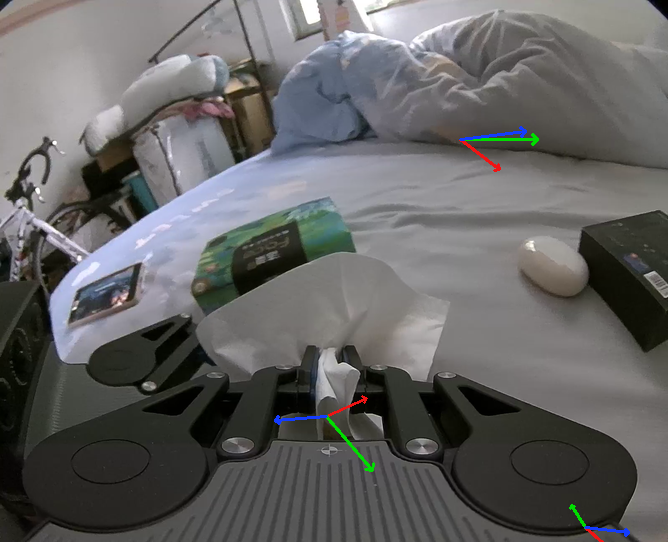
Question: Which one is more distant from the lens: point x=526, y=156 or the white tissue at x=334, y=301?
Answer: Point x=526, y=156

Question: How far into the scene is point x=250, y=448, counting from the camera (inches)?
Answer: 2.1 inches

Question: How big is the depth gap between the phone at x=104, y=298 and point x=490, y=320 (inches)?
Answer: 6.9 inches

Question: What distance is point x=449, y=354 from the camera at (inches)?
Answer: 6.7 inches

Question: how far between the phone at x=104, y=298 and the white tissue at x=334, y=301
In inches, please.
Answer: 15.5 inches

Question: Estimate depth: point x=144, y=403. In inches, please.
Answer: 2.5 inches

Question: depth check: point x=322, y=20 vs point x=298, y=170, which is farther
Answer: Point x=322, y=20

